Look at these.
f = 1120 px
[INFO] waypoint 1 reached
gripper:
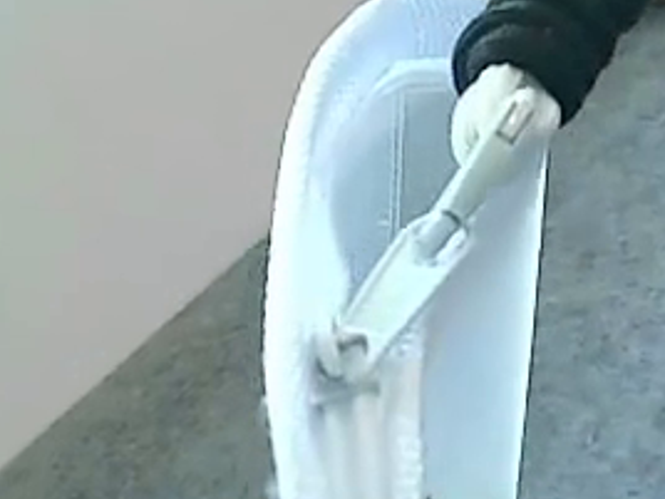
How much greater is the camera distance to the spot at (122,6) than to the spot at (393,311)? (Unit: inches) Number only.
19.0
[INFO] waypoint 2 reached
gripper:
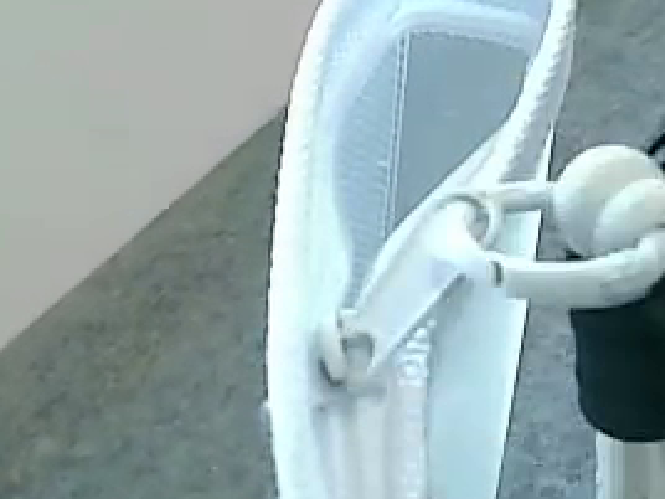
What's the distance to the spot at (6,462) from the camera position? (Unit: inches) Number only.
21.7
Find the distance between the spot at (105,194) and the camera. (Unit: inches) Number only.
25.8
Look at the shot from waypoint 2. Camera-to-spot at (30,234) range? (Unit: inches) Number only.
24.9
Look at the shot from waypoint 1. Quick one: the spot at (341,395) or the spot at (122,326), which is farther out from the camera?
spot at (122,326)
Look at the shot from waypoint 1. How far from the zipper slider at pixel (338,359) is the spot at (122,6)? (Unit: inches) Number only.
20.5
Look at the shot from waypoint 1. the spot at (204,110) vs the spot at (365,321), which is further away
spot at (204,110)
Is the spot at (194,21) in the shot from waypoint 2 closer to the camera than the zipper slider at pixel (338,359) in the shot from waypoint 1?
no
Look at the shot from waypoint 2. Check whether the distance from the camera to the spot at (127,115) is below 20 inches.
no
